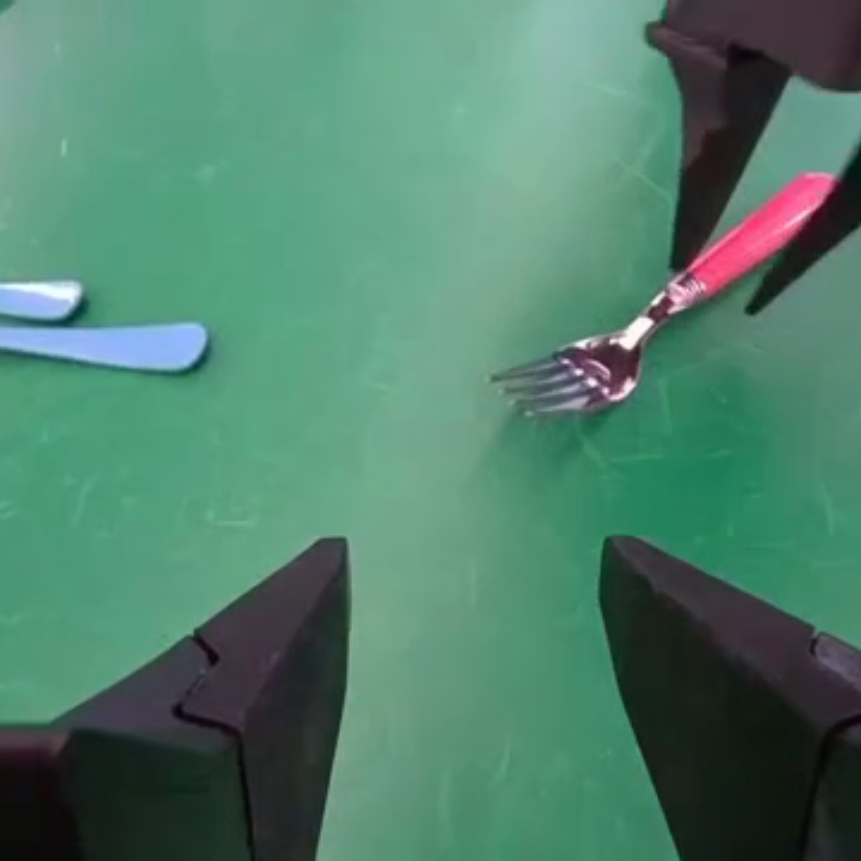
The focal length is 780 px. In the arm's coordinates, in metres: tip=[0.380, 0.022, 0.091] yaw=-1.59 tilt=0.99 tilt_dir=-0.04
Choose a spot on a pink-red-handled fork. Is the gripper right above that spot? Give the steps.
Pink-red-handled fork: pixel (689, 283)
Spot straight below the gripper: (437, 755)
Gap right in the image ≈ 0.088 m
Gap up in the image ≈ 0.150 m
Image right, in the arm's axes = (cos(yaw), sin(yaw)) = (cos(-1.59), sin(-1.59)) = (-0.019, -1.000)
Image up, in the arm's axes = (-sin(yaw), cos(yaw)) = (1.000, -0.019)
Move = gap right × image right + gap up × image up = 0.088 × (-0.019, -1.000) + 0.150 × (1.000, -0.019) = (0.148, -0.091) m
Target = tip + move = (0.380, 0.022) + (0.148, -0.091) = (0.528, -0.069) m
Distance to move = √(0.148² + (-0.091)²) = 0.174 m
Lined up (within 0.02 m)? 0.174 ≥ 0.02, so no
